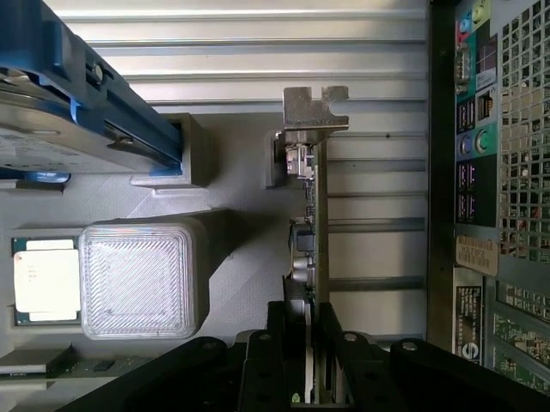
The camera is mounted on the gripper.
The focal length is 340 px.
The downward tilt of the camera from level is 87°.
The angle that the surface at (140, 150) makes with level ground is 86°.
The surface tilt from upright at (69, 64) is 8°.
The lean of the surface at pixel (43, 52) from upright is 15°.
